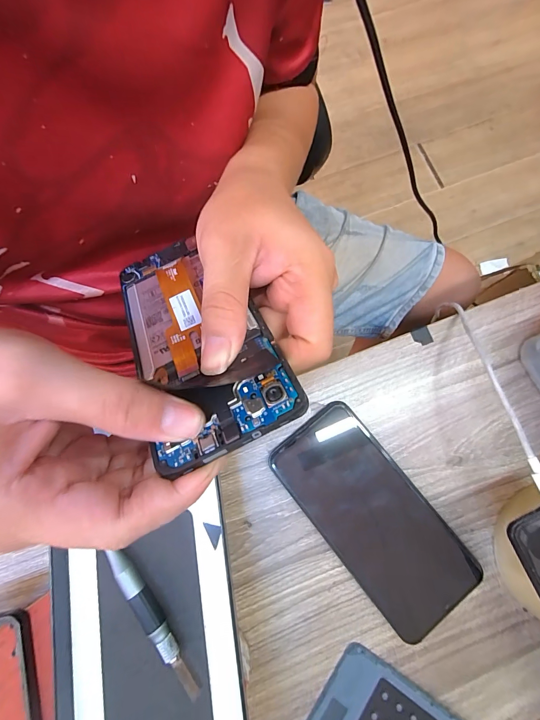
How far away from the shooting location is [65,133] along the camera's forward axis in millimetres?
183

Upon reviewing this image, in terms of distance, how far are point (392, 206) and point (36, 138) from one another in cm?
114.6

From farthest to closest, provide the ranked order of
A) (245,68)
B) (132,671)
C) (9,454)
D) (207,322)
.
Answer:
(245,68) → (132,671) → (207,322) → (9,454)

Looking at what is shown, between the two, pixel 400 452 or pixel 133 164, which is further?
pixel 400 452

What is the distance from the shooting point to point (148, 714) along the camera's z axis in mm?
190

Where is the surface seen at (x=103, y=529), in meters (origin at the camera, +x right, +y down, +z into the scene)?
(-0.062, 0.063, 0.125)

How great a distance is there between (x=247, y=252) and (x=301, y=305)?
0.040m

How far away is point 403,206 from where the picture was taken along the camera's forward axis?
1.089 m

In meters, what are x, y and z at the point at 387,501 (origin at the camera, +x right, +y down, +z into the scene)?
(0.087, 0.104, 0.247)

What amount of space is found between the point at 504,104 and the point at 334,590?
5.655ft

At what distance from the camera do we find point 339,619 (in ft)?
0.788

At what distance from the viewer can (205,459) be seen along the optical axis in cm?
14.6

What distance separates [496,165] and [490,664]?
4.787 feet

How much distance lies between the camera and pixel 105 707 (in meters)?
0.192

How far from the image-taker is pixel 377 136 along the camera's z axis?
1.137 metres

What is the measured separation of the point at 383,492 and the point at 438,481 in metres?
0.046

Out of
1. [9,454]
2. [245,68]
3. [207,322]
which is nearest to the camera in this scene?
[9,454]

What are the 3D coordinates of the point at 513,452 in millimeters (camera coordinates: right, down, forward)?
(188, 72, 259)

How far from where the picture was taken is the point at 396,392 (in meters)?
0.271

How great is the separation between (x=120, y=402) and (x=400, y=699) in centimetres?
27.7

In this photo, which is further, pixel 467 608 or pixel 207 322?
pixel 467 608

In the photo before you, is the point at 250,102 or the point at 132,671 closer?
the point at 132,671

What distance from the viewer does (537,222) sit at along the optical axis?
1.093m
